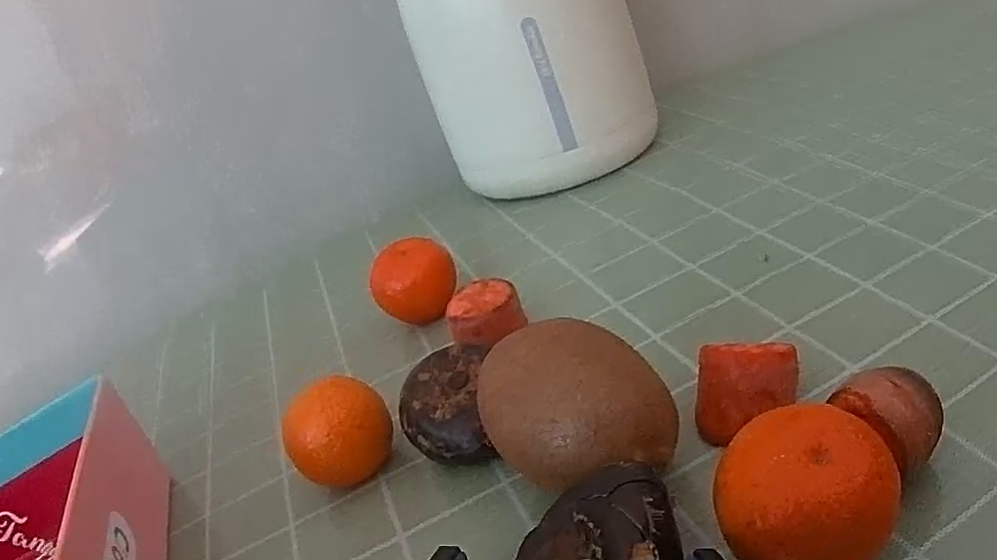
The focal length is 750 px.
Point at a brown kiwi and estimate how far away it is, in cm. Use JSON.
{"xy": [567, 401], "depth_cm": 19.3}
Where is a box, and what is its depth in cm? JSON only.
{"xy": [27, 554], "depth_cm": 28.1}
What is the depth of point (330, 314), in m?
0.386
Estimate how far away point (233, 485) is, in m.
0.283
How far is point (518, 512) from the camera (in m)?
0.222
